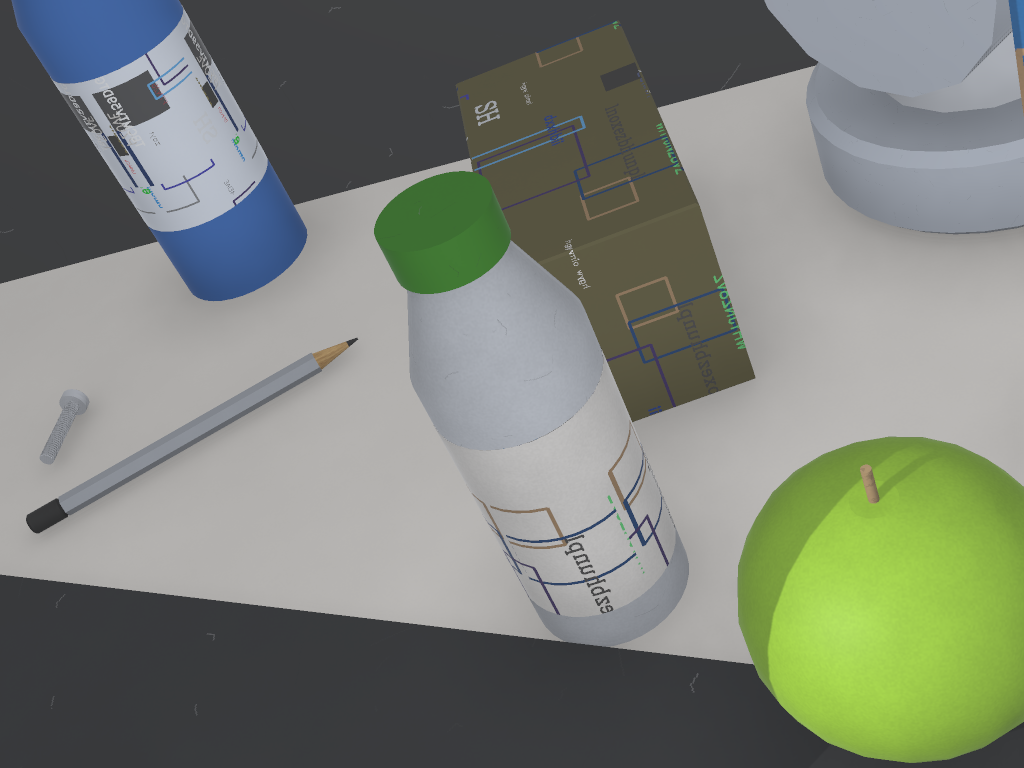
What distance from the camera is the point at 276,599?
45.8 cm

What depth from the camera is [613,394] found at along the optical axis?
35.7 centimetres

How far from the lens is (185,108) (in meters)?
0.551

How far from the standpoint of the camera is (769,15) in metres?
0.727

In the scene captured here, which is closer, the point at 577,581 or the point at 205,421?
the point at 577,581

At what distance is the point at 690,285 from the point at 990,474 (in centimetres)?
13.7

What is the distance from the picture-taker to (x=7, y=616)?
1.628 feet

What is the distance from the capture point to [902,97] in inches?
18.58

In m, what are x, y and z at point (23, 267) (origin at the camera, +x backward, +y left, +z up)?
(-0.886, 0.315, 0.075)

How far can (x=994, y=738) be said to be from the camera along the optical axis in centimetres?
30.6

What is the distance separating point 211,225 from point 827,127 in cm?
25.8

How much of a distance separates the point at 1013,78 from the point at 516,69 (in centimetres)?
17.3

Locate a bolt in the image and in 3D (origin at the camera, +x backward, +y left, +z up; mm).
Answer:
(70,408), at (-572, 184, -10)

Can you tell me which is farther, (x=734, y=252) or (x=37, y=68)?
(x=37, y=68)

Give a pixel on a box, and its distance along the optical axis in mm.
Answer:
(608, 213), 419 mm

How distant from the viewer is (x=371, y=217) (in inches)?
24.16

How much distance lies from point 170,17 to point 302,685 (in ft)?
0.897

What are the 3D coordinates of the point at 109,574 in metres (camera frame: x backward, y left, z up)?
(-0.497, 0.146, -0.069)

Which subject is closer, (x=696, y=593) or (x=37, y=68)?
(x=696, y=593)
